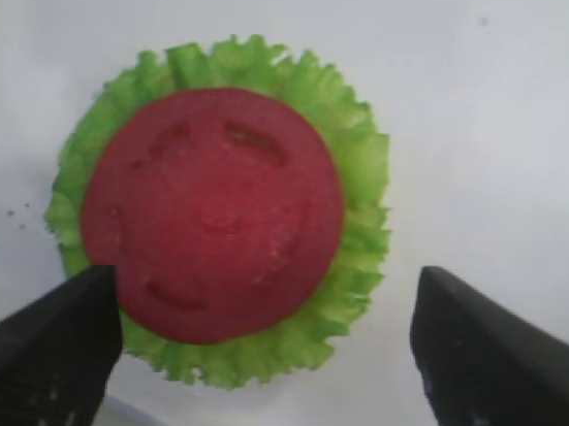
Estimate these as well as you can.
Camera-to-spot at pixel (318, 117) range? (in centimeters) Roughly is fine.
Answer:
16 cm.
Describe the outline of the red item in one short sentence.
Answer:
It is roughly round.
Is it the lettuce at (355, 154) or the spot at pixel (57, 389) that's closer to the camera?
Answer:
The spot at pixel (57, 389).
Compare the depth of the tomato slice at (211, 210) and the spot at pixel (449, 140). Which is farther?
Answer:
The spot at pixel (449, 140).
Is the spot at pixel (348, 211) out past 30 cm from the camera? True or false?
Answer:
False.
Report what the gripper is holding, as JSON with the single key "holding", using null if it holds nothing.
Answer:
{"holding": null}
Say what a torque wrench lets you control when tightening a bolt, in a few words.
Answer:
How much torque is applied
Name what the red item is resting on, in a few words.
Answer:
A frilly green lettuce leaf
